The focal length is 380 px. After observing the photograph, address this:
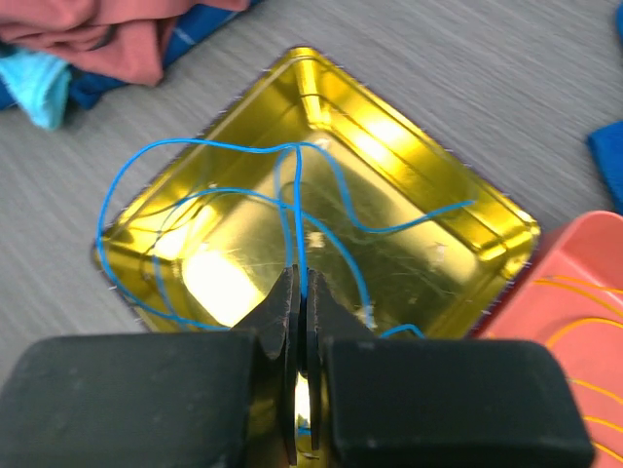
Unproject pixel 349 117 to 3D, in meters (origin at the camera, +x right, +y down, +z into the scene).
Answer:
(0.023, -0.073, 0.241)

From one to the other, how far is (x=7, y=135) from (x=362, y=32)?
0.279 meters

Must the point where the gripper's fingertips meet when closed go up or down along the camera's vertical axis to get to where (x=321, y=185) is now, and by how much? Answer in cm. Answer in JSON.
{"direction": "up", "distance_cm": 4.9}

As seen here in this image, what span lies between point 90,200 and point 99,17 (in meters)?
0.120

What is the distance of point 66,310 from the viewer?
9.99 inches

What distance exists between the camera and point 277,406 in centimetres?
5.5

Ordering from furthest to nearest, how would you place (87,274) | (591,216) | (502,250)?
(87,274)
(502,250)
(591,216)

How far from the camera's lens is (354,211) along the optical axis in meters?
0.241

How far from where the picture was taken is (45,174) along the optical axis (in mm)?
278

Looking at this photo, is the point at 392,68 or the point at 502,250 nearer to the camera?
the point at 502,250

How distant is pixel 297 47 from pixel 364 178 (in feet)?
0.285

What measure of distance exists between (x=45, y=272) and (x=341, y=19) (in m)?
0.276

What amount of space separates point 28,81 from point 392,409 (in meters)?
0.315

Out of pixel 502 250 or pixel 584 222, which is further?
pixel 502 250

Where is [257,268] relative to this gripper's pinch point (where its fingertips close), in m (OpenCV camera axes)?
(-0.032, 0.004, 0.092)

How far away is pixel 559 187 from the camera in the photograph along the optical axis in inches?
9.16

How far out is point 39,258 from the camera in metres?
0.264

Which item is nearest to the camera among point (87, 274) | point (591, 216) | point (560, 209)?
point (591, 216)

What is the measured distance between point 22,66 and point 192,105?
0.110 m

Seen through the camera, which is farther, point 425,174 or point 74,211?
point 74,211

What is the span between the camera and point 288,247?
9.51 inches

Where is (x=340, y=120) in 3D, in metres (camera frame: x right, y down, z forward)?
(0.018, -0.074, 0.248)

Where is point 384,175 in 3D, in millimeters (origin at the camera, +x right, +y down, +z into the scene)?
(45, -37, 243)

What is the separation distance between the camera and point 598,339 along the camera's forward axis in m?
0.211

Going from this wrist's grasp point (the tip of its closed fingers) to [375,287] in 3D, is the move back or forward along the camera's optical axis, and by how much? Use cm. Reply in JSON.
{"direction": "forward", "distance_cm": 8.0}

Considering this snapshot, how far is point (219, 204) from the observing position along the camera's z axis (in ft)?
0.825

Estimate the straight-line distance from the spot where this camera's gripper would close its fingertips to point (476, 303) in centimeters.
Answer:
9.9
